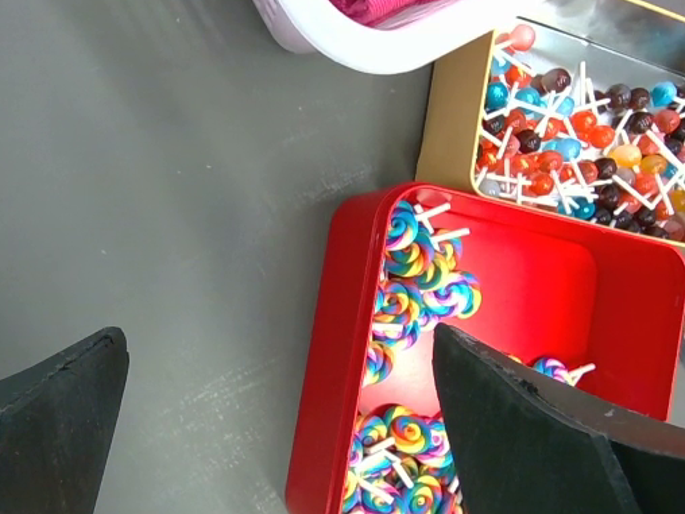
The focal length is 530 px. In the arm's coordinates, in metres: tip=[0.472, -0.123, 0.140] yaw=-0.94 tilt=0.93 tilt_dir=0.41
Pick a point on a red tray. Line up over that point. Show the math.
Red tray: pixel (577, 292)
Spot straight below the gripper: (215, 317)
Gap right in the picture ≈ 0.226 m
Gap up in the picture ≈ 0.011 m
Picture right, in the arm's axes = (cos(yaw), sin(yaw)) = (cos(-0.94), sin(-0.94)) = (0.590, -0.808)
Picture up, in the arm's axes = (-sin(yaw), cos(yaw)) = (0.808, 0.590)
Move = gap right · picture right + gap up · picture up = 0.226 · (0.590, -0.808) + 0.011 · (0.808, 0.590) = (0.142, -0.176) m
New position = tip + move = (0.472, -0.123) + (0.142, -0.176) = (0.614, -0.299) m
Length of the move = √(0.142² + (-0.176)²) = 0.226 m
Lined up to begin with (within 0.02 m)? 0.226 ≥ 0.02, so no
